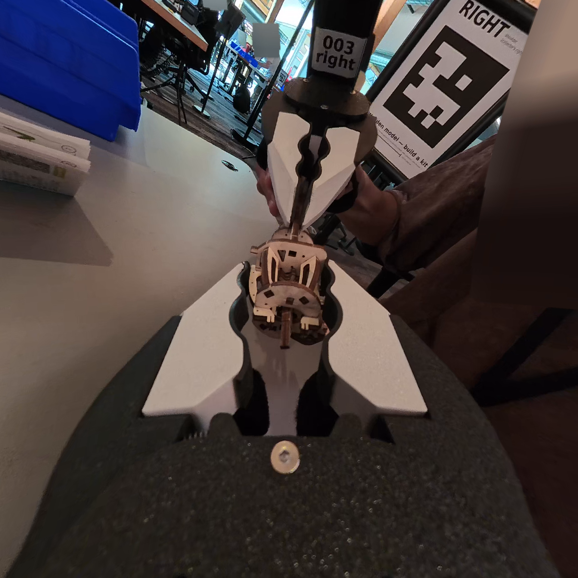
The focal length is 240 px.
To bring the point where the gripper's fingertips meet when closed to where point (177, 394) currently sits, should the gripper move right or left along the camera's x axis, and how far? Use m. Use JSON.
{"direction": "left", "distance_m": 0.030}

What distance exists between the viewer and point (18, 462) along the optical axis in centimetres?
9.8

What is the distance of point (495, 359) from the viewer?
0.28 metres

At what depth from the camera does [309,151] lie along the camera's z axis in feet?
0.68

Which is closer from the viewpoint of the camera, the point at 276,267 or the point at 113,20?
the point at 276,267

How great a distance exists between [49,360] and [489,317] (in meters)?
0.40

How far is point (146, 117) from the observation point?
410 mm

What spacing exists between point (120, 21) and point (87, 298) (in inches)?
17.82

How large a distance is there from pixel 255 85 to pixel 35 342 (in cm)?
630.9

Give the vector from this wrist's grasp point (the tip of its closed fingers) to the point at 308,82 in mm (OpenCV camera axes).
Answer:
(16, -158, 51)

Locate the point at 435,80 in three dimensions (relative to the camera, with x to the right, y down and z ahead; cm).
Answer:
(29.0, -41.2, 47.9)

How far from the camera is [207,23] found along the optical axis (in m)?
2.54

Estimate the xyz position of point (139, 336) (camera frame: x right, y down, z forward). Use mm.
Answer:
(-98, 31, 159)

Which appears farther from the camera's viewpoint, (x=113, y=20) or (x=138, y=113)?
(x=113, y=20)

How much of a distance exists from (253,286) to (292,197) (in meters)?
0.06

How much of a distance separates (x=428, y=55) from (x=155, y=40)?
322.9 centimetres

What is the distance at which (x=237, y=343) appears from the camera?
8.1cm

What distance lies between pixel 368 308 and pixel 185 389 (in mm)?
71

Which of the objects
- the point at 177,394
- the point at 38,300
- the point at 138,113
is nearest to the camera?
the point at 177,394

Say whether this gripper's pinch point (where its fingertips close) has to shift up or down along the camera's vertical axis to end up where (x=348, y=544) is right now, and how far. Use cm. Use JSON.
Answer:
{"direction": "down", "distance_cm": 5.6}

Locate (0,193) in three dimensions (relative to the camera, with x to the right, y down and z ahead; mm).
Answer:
(-201, -67, 169)

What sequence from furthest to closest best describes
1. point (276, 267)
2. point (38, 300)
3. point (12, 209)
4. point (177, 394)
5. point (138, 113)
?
point (138, 113) → point (12, 209) → point (38, 300) → point (276, 267) → point (177, 394)

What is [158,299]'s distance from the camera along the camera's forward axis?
0.609 ft

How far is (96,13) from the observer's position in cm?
33.9

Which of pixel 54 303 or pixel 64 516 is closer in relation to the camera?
pixel 64 516

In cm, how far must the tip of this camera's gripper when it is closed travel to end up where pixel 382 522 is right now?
12.5

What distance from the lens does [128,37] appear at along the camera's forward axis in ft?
1.19
